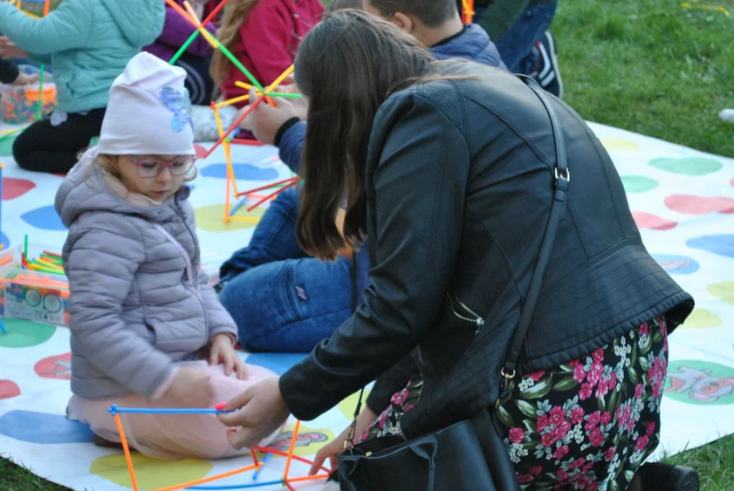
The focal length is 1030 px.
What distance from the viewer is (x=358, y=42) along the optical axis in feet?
5.29

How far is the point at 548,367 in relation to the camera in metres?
1.50

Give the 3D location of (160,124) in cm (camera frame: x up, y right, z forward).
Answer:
(25, -42, 209)

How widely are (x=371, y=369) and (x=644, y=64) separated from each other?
423 centimetres

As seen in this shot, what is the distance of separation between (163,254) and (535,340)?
94cm

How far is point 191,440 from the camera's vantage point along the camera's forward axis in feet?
7.02

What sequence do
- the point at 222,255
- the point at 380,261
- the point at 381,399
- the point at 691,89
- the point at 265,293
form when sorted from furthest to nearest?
1. the point at 691,89
2. the point at 222,255
3. the point at 265,293
4. the point at 381,399
5. the point at 380,261

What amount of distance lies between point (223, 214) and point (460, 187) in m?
2.21

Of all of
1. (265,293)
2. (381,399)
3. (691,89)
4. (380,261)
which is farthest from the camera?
(691,89)

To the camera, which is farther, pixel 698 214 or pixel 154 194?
pixel 698 214

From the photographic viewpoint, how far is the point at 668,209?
143 inches

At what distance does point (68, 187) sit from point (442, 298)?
972mm

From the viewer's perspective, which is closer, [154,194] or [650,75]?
[154,194]

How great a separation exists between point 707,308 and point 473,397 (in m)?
1.63

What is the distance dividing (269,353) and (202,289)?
1.32ft

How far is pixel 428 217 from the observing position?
1.47 m

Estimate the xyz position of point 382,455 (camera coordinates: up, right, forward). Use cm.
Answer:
(-31, 2, 150)

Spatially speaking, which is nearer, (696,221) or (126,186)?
(126,186)

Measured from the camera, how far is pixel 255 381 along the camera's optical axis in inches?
90.8

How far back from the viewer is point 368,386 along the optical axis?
2.54m

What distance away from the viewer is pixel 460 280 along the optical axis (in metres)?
1.56

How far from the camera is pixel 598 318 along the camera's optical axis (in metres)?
1.51

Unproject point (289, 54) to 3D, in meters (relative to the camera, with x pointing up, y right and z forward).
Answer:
(0.71, -0.29, 3.85)
